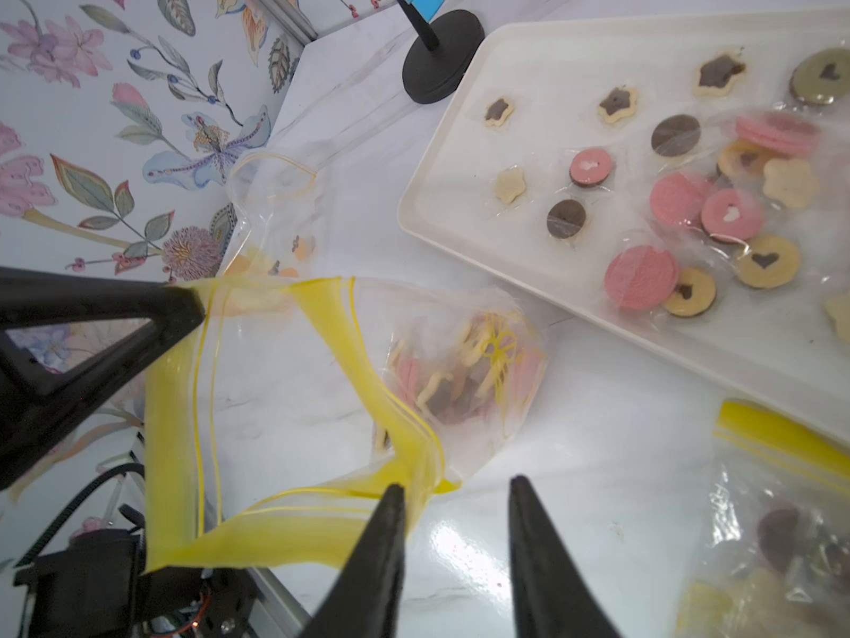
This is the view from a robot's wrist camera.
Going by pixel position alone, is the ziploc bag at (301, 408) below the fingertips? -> No.
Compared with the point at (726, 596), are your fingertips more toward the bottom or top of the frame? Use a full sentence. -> The fingertips are nearer the top of the frame than the point at (726, 596).
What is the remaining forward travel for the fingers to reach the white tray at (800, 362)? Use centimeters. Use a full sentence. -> Looking down the gripper's axis, the fingertips are behind the white tray by 9.9 centimeters.
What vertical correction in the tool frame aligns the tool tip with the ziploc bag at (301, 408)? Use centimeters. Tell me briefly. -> The gripper should go 19.0 centimeters down.
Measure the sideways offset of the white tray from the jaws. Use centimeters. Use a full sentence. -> For the fingers to line up with the white tray, the hand should shift 18.8 centimeters to the right.
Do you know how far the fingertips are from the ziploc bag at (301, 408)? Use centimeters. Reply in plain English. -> Straight-line range from the fingertips to the ziploc bag at (301, 408): 35.9 centimeters.
